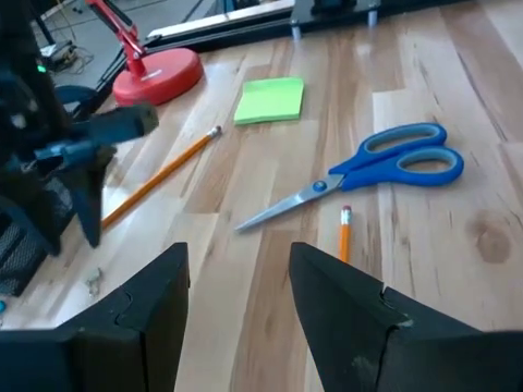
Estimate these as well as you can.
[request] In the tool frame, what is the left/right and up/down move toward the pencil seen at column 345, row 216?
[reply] 9.1 cm right / 4.9 cm down
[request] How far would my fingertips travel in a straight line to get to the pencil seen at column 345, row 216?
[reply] 18.5 cm
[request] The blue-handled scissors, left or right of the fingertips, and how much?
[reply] 12.2 cm right
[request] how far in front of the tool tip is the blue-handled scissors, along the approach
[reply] 18.4 cm
